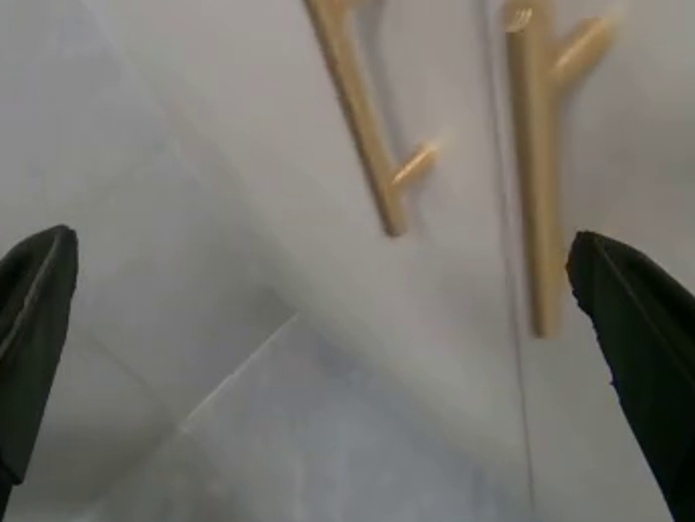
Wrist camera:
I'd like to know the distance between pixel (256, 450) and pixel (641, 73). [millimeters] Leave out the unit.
813
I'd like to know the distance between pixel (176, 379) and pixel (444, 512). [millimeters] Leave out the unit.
393
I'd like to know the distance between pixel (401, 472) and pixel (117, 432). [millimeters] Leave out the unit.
388
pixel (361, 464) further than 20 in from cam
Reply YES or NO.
YES
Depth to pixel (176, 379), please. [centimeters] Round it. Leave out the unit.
90
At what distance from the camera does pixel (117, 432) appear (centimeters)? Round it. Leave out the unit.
88
